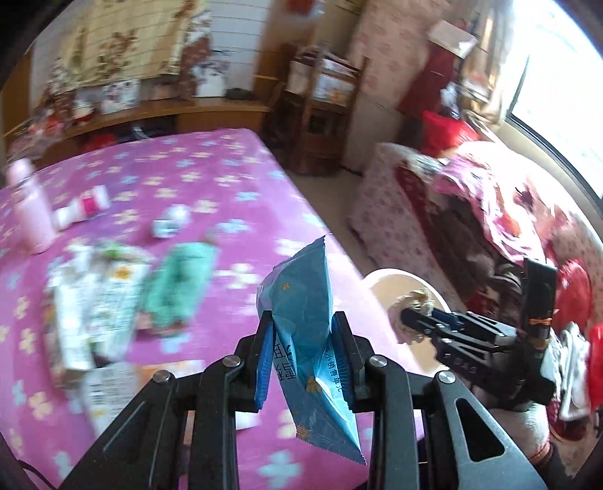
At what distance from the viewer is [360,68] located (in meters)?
1.084

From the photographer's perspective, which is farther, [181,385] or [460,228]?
[460,228]

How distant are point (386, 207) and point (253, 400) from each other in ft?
3.073

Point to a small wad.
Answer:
(172, 222)

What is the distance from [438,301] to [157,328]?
1.822 feet

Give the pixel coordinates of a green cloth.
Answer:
[177, 287]

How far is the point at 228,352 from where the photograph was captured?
0.734 ft

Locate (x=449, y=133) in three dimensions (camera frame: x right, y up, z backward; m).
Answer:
(0.660, 0.559, -0.760)

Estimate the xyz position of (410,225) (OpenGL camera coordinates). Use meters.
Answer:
(0.405, 0.125, -0.782)

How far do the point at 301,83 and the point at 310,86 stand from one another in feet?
0.464

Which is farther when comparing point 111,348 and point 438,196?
point 438,196

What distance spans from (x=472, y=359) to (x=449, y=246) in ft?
1.967

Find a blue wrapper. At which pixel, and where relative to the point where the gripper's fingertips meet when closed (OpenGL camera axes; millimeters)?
[305, 302], offset (3, 14, 19)

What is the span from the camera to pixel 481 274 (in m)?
0.538

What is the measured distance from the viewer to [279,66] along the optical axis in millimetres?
1227

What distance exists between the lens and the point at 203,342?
0.728ft

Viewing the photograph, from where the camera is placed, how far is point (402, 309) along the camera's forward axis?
0.727 ft

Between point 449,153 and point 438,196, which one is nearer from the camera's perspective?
point 438,196

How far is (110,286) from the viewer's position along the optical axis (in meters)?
0.189

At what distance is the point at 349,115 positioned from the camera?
4.267ft
